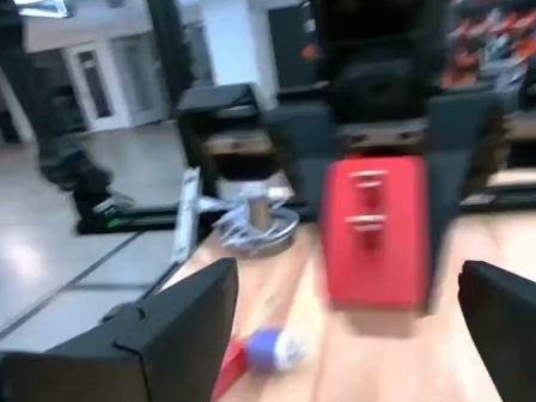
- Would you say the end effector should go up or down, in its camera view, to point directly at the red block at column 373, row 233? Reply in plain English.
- The answer is up.
